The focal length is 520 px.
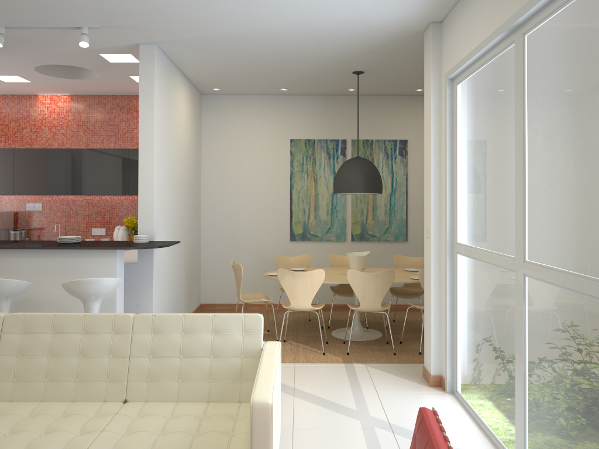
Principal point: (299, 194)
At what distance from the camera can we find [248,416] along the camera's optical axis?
2.81m

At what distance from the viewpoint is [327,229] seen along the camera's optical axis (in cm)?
763

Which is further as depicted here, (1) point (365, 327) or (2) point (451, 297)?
(1) point (365, 327)

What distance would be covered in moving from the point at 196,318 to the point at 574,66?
2450mm

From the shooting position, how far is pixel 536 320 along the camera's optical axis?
2.86 meters

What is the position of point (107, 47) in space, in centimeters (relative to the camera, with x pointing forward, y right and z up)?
(534, -198, 151)

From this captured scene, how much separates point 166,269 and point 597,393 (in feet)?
14.4

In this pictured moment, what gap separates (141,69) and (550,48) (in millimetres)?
3850

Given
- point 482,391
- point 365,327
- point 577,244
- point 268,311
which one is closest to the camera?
point 577,244

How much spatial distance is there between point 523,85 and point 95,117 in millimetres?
6380

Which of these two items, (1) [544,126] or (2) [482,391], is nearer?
(1) [544,126]

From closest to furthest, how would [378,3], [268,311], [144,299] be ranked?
[378,3]
[144,299]
[268,311]

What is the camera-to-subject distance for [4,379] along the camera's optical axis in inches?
119

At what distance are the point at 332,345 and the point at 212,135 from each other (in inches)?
141

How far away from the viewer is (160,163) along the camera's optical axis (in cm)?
541

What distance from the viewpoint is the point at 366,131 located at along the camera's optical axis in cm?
767

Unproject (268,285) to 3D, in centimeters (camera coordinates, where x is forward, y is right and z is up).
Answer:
(764, -45, -134)

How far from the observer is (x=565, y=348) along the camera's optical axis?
2.55 meters

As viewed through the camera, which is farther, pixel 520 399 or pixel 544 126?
pixel 520 399

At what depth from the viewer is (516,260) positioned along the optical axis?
3099 mm

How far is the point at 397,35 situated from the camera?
195 inches

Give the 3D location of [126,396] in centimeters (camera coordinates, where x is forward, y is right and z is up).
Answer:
(299, -100, -117)

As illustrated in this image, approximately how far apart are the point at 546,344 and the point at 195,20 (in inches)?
145
